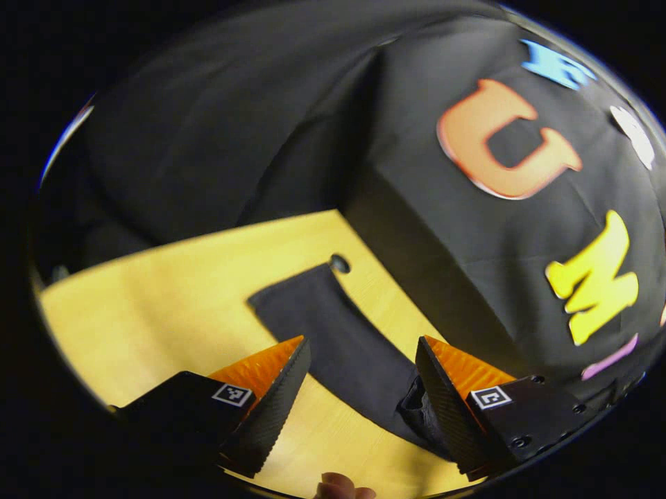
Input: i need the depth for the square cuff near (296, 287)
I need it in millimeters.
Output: Roughly 391 mm.
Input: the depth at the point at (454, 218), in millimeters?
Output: Depth: 447 mm.
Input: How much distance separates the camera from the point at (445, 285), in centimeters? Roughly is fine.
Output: The camera is 51 cm from the point at (445, 285).
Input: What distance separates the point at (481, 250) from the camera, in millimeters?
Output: Roughly 430 mm.
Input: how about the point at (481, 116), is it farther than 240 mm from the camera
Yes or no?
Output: Yes
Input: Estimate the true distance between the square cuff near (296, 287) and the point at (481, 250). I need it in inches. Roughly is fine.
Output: Somewhere around 16 in.
